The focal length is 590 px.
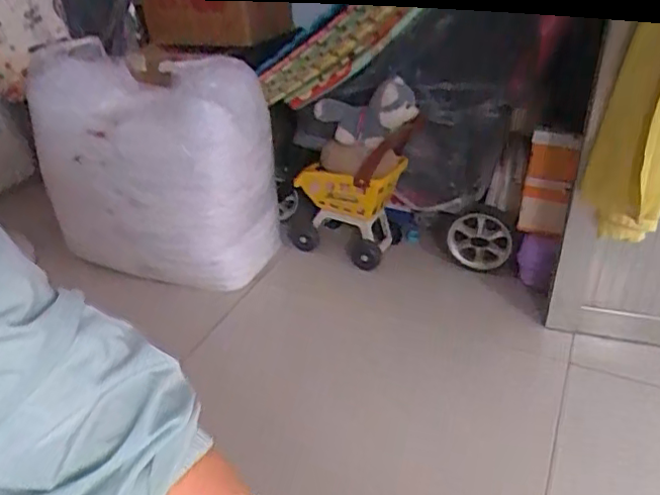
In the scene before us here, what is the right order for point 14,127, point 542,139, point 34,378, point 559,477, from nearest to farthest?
1. point 34,378
2. point 542,139
3. point 559,477
4. point 14,127

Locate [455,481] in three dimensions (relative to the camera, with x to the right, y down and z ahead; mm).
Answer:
(371, 692, 1748)

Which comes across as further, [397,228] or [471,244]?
[397,228]

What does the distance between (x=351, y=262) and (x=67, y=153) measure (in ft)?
2.634

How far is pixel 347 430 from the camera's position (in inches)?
71.29

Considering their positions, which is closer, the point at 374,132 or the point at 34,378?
the point at 34,378

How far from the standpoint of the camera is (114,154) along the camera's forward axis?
1.437 m

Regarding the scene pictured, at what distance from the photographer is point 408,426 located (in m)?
1.792

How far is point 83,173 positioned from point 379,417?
1.078 metres

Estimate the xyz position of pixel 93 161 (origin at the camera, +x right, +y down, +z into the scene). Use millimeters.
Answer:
(-583, -213, 1458)

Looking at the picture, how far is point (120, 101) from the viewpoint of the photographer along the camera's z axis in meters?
1.448

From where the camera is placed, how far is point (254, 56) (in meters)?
1.645

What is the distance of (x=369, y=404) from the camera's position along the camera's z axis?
1.794 m

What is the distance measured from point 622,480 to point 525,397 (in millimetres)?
306

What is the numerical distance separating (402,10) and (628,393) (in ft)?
3.340

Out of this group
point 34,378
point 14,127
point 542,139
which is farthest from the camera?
point 14,127

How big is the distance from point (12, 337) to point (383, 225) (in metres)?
1.452

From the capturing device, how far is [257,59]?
1.638 meters

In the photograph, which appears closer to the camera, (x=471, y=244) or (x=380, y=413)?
(x=471, y=244)

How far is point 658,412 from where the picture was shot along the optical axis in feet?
4.572

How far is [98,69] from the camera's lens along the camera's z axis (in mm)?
1495

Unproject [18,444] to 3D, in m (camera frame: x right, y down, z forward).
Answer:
(-0.153, 0.097, 0.290)

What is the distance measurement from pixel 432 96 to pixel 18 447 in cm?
135.8
